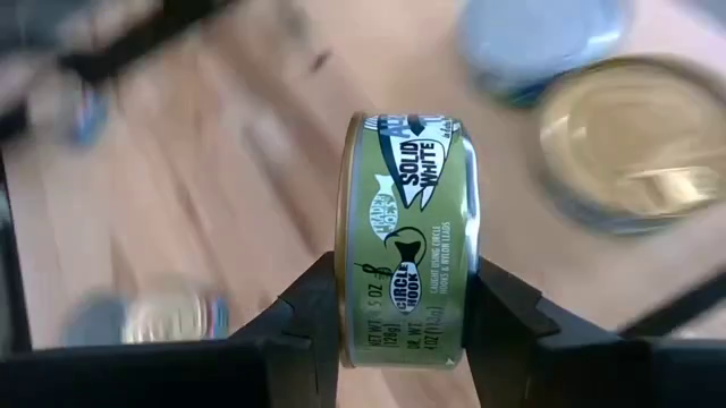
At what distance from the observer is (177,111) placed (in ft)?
1.601

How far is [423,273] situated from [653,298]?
0.313 m

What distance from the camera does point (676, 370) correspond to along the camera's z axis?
3.6 centimetres

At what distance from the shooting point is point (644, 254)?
1.015 feet

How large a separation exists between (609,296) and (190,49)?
0.599 metres

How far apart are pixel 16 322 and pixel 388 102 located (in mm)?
490

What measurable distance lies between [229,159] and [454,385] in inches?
13.48

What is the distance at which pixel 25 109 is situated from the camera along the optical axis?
53.6 cm

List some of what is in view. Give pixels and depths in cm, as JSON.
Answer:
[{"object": "green-labelled round gold tin", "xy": [404, 237], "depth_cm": 8.2}]

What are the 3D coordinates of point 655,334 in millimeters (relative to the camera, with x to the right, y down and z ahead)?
(226, 102, 287)

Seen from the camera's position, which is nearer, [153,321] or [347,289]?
[347,289]

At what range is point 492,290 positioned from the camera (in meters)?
0.078

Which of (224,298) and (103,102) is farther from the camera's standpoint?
(103,102)

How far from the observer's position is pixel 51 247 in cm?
44.5

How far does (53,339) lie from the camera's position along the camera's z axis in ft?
1.297

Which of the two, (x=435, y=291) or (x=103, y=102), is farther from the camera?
(x=103, y=102)

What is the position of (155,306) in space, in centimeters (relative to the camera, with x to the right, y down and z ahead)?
(-19.8, 9.4, 33.8)

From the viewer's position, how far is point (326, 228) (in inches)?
14.91
